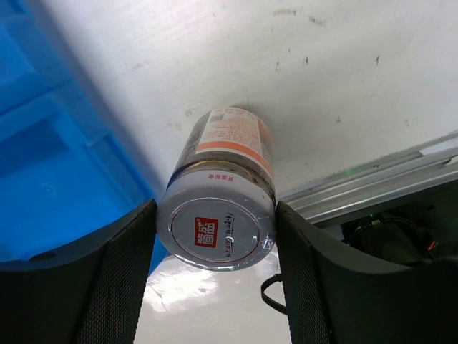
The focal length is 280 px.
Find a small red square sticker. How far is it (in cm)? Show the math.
Position in the image: (205, 227)
Opposite edges: (194, 231), (216, 233)
Apparent size = √((216 - 194)² + (233 - 231)²) = 22 px
Real size ≈ 1.1 cm
Depth = focal length · real size / apparent size = 280 · 1.1 / 22 = 14.0 cm
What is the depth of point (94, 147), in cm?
19.9
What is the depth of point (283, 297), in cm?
34.9
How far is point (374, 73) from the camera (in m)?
0.208
